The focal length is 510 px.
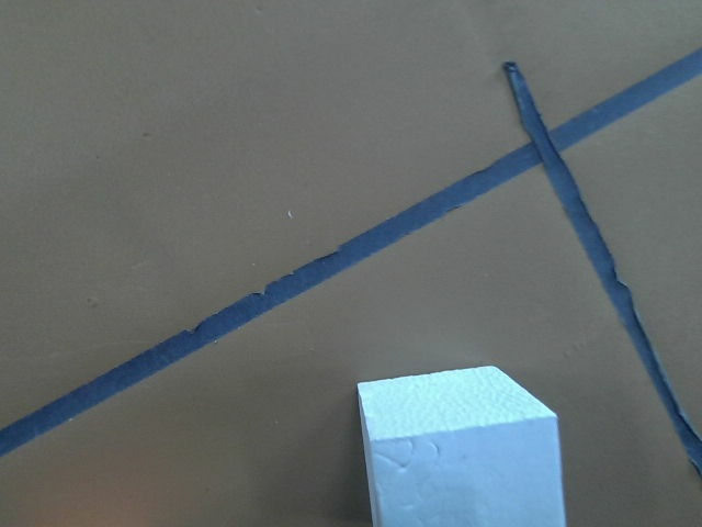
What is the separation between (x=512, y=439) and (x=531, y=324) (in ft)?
0.233

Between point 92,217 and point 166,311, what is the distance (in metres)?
0.047

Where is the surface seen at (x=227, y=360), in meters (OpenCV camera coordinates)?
(-0.051, 0.039, 0.211)

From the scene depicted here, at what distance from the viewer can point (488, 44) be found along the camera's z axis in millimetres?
211

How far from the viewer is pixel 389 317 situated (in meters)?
0.214

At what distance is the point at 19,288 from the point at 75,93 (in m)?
0.081

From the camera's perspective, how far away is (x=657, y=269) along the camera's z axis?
219 millimetres

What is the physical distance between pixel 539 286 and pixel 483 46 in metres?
0.102

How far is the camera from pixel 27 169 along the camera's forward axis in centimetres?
20.2

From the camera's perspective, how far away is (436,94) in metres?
0.210

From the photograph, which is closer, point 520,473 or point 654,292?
point 520,473

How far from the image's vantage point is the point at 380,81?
209 millimetres

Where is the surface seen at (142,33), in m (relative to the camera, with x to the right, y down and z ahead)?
(-0.083, -0.093, 0.202)

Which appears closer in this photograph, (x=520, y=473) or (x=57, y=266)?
(x=520, y=473)

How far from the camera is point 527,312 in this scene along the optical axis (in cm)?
21.7

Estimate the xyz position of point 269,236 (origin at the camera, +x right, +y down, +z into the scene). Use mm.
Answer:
(-34, -12, 209)

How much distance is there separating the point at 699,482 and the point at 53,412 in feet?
0.917

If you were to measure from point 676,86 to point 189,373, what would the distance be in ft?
0.780

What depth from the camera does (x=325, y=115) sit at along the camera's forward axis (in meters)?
0.208

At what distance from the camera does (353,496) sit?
217 mm
